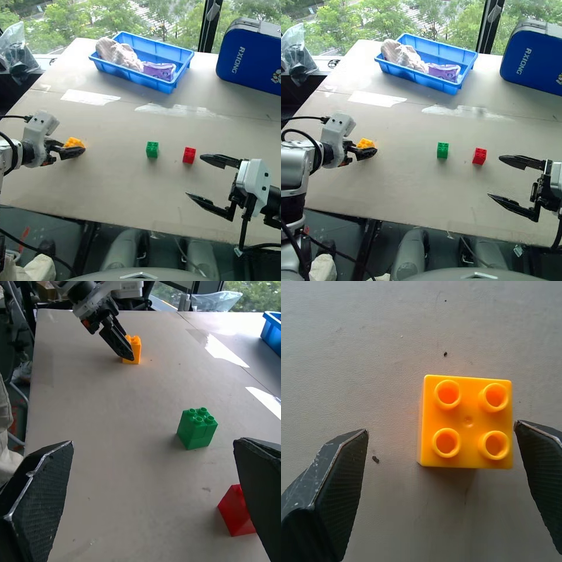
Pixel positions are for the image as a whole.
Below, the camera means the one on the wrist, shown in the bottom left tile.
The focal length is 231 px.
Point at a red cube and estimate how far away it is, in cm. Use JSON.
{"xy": [235, 511], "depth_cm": 19.4}
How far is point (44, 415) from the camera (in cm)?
29.4
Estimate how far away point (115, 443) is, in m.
0.270
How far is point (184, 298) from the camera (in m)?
0.943
